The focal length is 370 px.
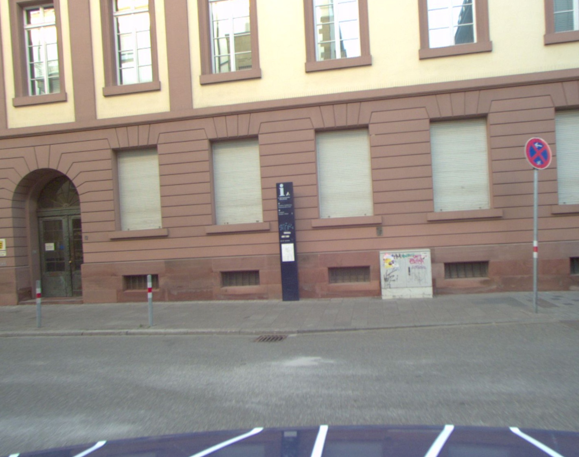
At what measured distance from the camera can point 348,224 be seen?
864 centimetres

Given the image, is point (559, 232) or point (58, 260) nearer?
point (559, 232)

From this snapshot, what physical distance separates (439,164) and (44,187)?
10900 millimetres

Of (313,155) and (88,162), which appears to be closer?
(313,155)

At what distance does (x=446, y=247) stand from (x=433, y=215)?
0.80 m

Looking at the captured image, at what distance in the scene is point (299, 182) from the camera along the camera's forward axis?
899cm

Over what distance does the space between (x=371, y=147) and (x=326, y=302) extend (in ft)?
12.4

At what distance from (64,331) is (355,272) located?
6.35 m

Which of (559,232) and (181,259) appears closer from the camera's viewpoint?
(559,232)

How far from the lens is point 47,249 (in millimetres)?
11492

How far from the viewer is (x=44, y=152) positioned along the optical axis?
10.7m

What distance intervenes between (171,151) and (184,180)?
2.61 ft

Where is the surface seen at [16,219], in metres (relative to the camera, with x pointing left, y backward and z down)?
(7.49, -11.11, -0.21)

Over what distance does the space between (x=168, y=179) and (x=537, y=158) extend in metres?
8.24

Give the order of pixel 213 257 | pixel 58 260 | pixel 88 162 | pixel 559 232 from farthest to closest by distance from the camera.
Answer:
pixel 58 260 > pixel 88 162 > pixel 213 257 > pixel 559 232

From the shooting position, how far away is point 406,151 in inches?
328

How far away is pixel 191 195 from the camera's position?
31.6ft

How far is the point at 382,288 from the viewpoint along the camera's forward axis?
8120mm

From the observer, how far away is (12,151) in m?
10.9

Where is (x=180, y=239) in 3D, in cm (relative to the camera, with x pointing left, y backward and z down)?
(268, -968, 29)

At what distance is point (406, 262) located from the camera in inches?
317

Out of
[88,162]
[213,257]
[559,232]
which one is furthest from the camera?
[88,162]

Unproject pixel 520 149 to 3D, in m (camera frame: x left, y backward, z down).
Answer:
(-5.16, -7.81, -1.76)
